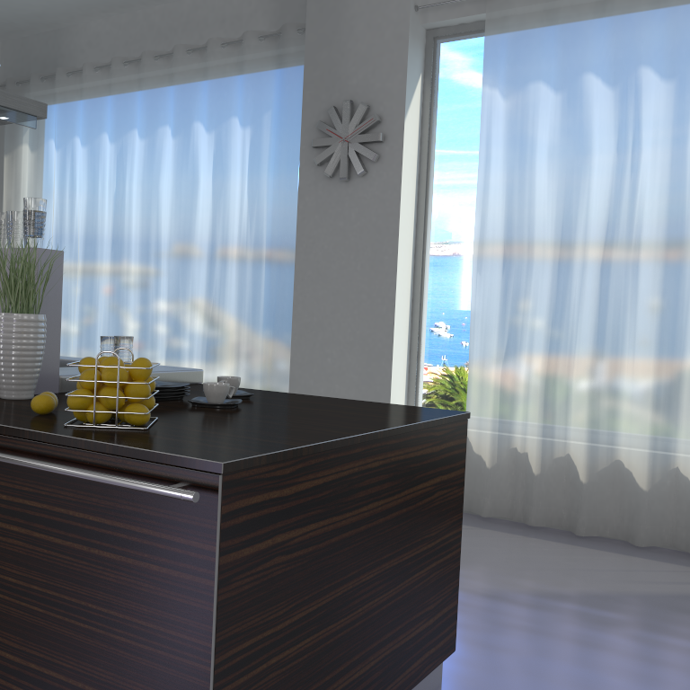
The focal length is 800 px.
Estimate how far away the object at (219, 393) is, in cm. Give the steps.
Edges: (190, 400), (241, 400)
Actual span ~ 15.3 cm
Span in pixels = 241 - 190 = 51 px
Depth = focal length * actual span / span in pixels = 800 * 15.3 / 51 = 240.0 cm
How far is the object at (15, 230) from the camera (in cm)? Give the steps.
Edges: (14, 210), (15, 246)
Actual span ~ 11.5 cm
Span in pixels = sqrt((15 - 14)**2 + (246 - 210)**2) = 36 px
Depth = focal length * actual span / span in pixels = 800 * 11.5 / 36 = 255.6 cm
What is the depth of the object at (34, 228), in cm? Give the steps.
Edges: (34, 210), (34, 246)
Actual span ~ 11.4 cm
Span in pixels = 246 - 210 = 36 px
Depth = focal length * actual span / span in pixels = 800 * 11.4 / 36 = 253.3 cm
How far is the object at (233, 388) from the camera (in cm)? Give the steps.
Edges: (222, 375), (243, 399)
Actual span ~ 10.6 cm
Span in pixels = sqrt((243 - 222)**2 + (399 - 375)**2) = 32 px
Depth = focal length * actual span / span in pixels = 800 * 10.6 / 32 = 265.0 cm
